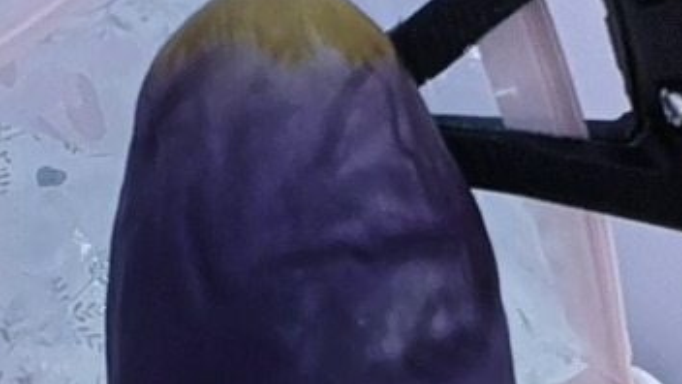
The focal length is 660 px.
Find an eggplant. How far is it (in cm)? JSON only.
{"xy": [310, 375], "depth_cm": 7.2}
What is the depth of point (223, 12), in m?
0.086
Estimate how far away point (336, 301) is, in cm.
7.5
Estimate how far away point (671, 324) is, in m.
0.562
